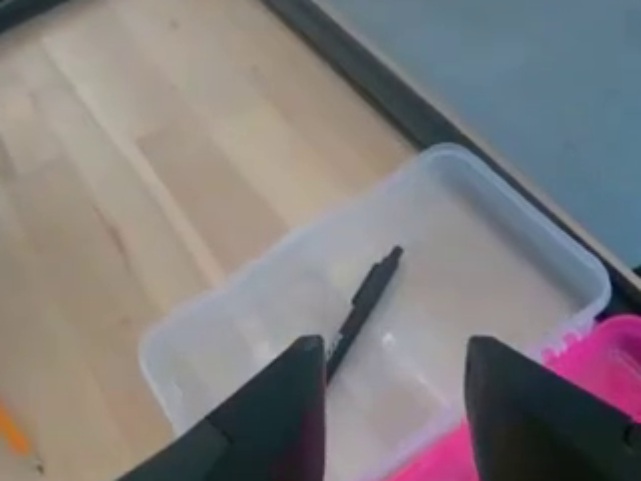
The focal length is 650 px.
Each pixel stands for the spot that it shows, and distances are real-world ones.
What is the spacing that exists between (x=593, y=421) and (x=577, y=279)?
0.283 metres

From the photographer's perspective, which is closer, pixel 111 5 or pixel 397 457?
pixel 397 457

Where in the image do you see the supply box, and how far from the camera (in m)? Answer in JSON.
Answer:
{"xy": [495, 253], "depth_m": 0.374}

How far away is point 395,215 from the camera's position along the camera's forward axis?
384 mm

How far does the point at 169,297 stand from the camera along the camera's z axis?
15.17 inches

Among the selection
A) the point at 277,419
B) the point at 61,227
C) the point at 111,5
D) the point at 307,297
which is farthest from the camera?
the point at 111,5

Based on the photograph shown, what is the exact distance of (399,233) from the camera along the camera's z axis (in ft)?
1.262

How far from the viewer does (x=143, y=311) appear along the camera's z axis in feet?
1.254

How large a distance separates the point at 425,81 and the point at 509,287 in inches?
54.79

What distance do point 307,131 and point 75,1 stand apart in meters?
0.256

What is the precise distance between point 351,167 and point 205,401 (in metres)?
0.177

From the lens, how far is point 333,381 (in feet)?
1.129

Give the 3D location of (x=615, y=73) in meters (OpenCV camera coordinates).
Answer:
(0.745, -0.420, 1.632)

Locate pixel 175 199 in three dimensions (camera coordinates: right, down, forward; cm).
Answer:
(-9.4, -2.6, 42.4)

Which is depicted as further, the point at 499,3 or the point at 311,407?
the point at 499,3

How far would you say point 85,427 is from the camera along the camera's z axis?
0.347 meters

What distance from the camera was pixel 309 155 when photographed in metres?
0.435

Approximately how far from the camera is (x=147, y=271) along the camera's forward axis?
1.302 ft
